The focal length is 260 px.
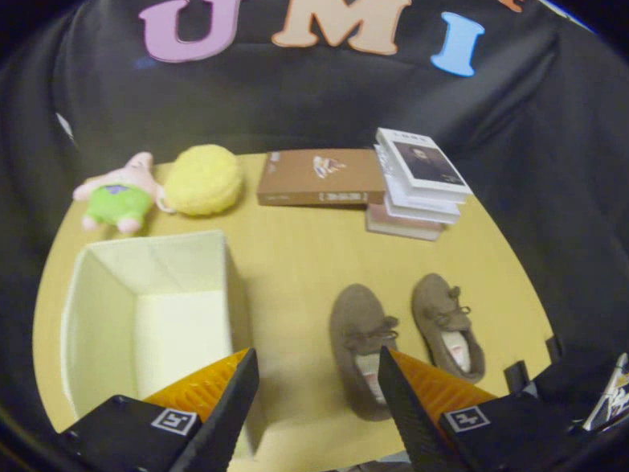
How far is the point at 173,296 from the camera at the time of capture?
38.0 cm

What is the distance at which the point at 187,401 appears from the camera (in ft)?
0.25

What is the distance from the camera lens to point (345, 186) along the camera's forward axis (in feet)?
1.73

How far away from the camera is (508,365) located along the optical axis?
1.106 feet

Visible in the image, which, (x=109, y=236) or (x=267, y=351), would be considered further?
(x=109, y=236)

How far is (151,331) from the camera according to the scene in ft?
1.08

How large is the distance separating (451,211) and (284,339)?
1.436ft

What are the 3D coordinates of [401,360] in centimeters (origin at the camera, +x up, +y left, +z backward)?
(-7.4, -4.5, -11.8)

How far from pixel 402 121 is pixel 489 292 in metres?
0.67

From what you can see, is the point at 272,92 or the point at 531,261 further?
the point at 531,261

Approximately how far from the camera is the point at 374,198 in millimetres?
528

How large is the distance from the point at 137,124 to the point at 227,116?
0.32 m

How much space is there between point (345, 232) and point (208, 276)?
0.944ft

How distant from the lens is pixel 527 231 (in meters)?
0.89

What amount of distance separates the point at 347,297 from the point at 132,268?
0.32 m

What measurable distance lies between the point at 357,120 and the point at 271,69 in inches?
13.31

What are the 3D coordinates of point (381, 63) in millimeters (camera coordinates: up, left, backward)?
(601, -194, -609)

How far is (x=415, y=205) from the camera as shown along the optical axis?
0.51 m

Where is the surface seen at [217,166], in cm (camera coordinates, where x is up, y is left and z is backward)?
(15.9, 19.2, -48.1)

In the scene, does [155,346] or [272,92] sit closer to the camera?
[155,346]

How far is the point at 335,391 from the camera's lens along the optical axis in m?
0.31

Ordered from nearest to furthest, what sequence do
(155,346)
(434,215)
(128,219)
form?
(155,346)
(128,219)
(434,215)

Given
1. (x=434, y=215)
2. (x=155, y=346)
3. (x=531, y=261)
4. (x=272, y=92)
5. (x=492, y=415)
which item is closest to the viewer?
(x=492, y=415)
